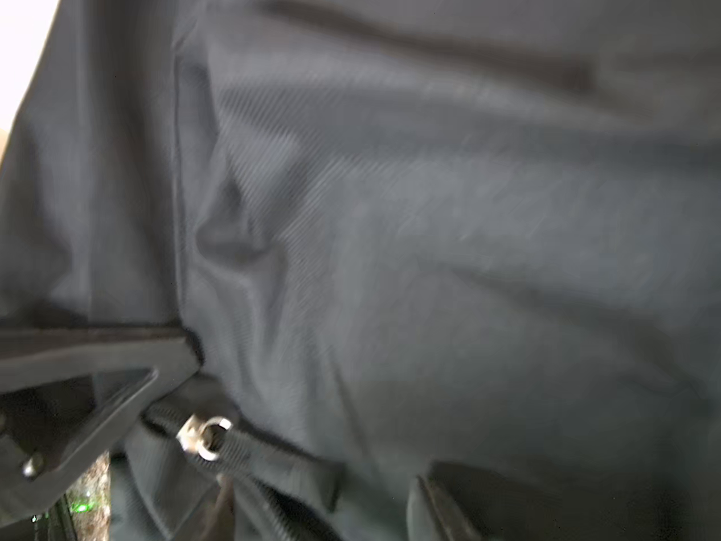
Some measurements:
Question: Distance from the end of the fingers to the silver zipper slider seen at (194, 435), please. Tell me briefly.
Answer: Around 60mm to the silver zipper slider seen at (194, 435).

